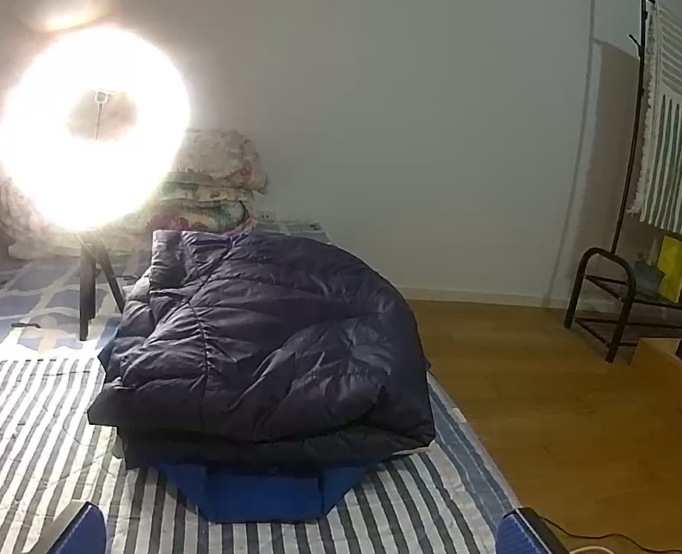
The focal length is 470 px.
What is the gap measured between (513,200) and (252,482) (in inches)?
76.81

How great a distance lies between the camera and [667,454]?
41.83 inches

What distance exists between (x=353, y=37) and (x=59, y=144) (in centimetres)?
141.1

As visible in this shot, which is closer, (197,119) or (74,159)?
(74,159)

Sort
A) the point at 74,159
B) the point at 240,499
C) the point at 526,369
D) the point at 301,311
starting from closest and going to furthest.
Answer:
the point at 240,499 < the point at 301,311 < the point at 74,159 < the point at 526,369

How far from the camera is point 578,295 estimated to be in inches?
80.18

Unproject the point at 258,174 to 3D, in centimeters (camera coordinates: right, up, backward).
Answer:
(-21.5, 27.9, -125.7)

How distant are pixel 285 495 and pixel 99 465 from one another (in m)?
0.201

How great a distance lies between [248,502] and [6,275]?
90.7 centimetres

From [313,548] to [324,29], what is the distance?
5.823ft

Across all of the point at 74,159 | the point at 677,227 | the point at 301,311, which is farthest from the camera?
the point at 677,227

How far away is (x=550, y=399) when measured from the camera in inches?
50.99

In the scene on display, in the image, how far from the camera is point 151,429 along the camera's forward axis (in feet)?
1.197

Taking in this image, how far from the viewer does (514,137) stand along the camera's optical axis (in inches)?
78.20

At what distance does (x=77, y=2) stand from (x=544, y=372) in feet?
6.657

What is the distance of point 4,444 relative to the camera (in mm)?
410

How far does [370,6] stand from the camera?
169.5cm

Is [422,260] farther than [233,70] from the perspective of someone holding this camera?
Yes

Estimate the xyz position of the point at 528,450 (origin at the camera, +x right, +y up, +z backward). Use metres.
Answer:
(0.466, -0.400, -1.044)

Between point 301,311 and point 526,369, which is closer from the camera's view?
point 301,311

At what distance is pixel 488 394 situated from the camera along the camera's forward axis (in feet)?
4.216

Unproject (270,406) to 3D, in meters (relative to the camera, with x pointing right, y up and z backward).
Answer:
(-0.056, -0.103, -0.370)

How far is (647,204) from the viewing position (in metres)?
1.903
